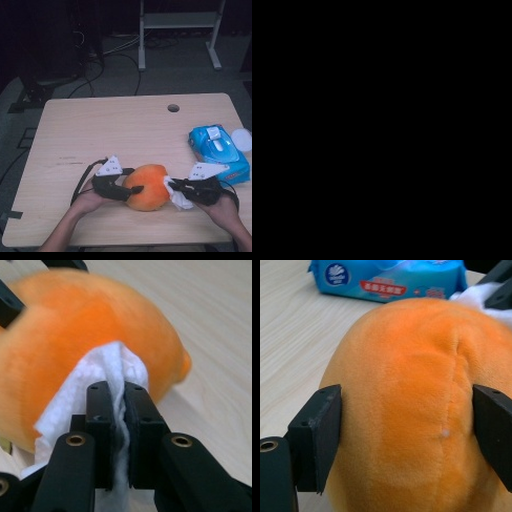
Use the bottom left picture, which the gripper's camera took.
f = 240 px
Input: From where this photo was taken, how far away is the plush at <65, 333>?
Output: Approx. 0.122 m.
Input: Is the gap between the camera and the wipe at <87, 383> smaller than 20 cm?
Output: Yes.
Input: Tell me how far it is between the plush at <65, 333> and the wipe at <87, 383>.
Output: Approx. 0.038 m.
